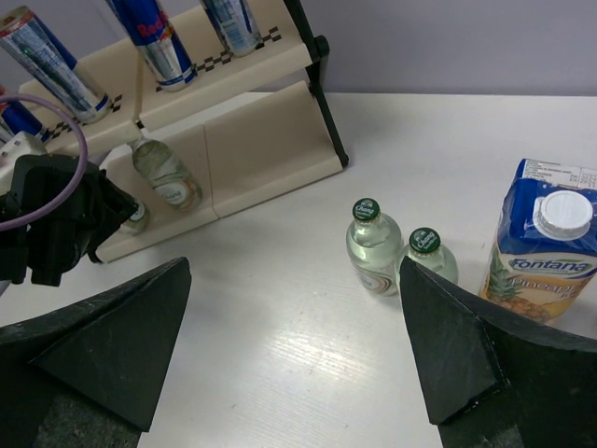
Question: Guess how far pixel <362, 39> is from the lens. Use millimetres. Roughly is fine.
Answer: roughly 635 mm

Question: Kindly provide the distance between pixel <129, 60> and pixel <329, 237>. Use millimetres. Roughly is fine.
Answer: roughly 410 mm

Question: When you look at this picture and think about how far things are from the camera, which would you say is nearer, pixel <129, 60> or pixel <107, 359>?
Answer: pixel <107, 359>

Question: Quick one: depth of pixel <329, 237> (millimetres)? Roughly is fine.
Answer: roughly 557 mm

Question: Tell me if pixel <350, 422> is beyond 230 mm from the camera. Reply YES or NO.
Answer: YES

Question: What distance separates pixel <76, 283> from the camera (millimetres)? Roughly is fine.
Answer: roughly 657 mm

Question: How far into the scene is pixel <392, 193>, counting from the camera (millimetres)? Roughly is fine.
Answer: roughly 568 mm

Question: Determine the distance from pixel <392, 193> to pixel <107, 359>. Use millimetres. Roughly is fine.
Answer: roughly 518 mm

